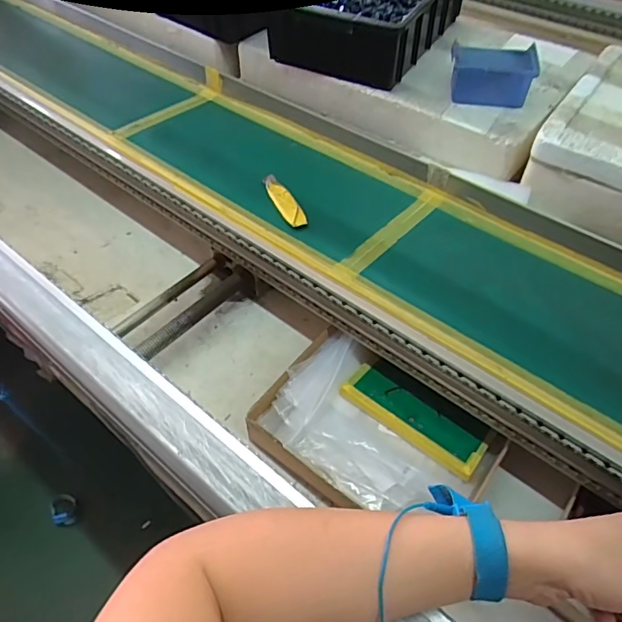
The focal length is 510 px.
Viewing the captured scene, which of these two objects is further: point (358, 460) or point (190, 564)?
point (358, 460)

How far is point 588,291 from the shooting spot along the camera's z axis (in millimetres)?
505

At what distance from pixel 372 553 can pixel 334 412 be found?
220mm

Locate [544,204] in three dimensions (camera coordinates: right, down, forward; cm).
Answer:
(26.6, -12.1, 58.4)

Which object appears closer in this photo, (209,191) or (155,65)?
(209,191)

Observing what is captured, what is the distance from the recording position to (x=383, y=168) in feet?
2.071

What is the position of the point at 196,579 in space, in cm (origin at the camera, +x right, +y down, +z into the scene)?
(-6.4, 15.1, 28.8)

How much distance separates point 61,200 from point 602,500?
763 millimetres

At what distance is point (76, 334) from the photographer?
464mm

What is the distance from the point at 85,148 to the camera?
686 mm

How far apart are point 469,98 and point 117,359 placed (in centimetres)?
50.5

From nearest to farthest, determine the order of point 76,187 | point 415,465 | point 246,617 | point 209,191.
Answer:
point 246,617, point 415,465, point 209,191, point 76,187

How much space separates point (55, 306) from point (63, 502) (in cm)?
75.4

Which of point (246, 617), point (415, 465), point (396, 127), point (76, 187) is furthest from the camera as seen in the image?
point (76, 187)

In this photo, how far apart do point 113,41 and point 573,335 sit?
0.808m

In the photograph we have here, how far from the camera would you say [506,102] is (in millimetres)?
621

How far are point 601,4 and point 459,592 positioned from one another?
114.6 centimetres

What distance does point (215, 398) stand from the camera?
550 millimetres

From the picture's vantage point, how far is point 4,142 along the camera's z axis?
827 mm

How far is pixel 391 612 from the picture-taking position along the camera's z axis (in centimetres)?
30.1

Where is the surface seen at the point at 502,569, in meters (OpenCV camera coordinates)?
(0.110, 0.149, 0.296)

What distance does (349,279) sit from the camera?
512 mm

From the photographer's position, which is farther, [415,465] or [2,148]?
[2,148]
